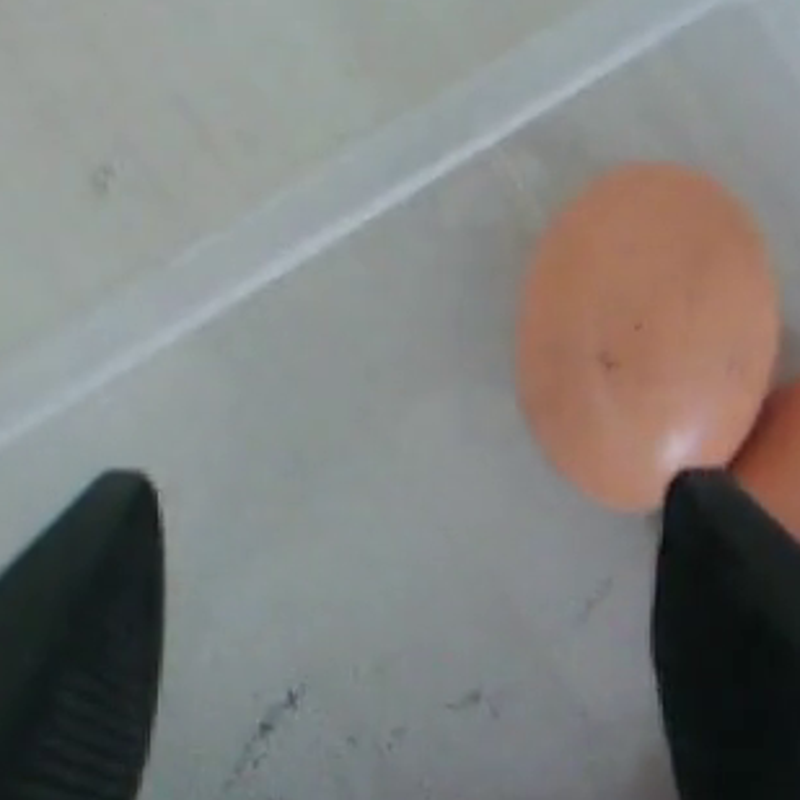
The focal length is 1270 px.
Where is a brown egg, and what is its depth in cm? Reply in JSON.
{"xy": [648, 306], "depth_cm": 19.5}
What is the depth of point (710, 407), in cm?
19.5
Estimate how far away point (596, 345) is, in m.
0.196
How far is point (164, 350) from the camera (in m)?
0.240
